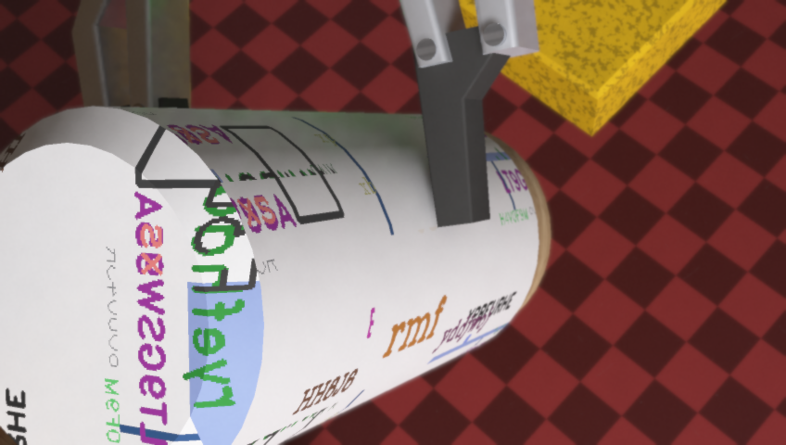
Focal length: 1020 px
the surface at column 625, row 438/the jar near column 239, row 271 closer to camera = jar near column 239, row 271
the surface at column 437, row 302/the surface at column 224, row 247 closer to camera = surface at column 224, row 247
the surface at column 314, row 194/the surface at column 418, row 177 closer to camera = surface at column 314, row 194
